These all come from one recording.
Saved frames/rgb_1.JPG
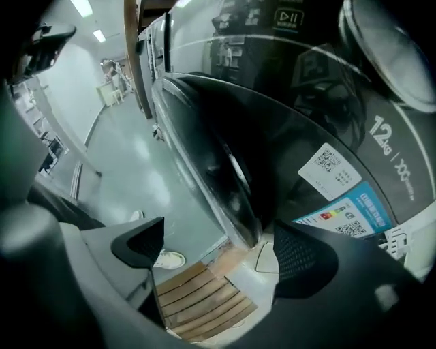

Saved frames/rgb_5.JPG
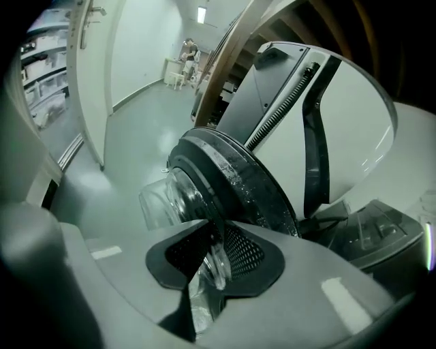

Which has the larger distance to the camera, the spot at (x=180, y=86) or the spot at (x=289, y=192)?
spot at (x=180, y=86)
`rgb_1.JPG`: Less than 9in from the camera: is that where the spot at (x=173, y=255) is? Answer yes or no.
No
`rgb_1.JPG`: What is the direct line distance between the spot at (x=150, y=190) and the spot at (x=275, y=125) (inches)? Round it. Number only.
35
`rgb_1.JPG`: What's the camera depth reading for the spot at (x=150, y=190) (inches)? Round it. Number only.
29
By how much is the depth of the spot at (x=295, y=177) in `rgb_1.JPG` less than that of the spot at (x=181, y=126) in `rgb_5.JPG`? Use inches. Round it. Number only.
47
